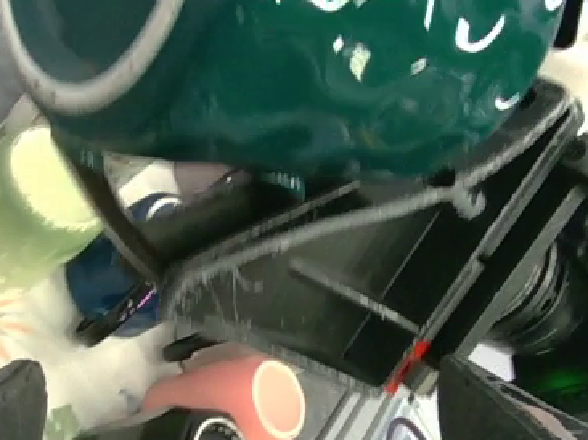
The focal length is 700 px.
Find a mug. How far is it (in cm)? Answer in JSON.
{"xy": [328, 29], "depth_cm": 10.8}
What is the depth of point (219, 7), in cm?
10.0
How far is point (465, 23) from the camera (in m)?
0.121
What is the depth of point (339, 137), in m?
0.127
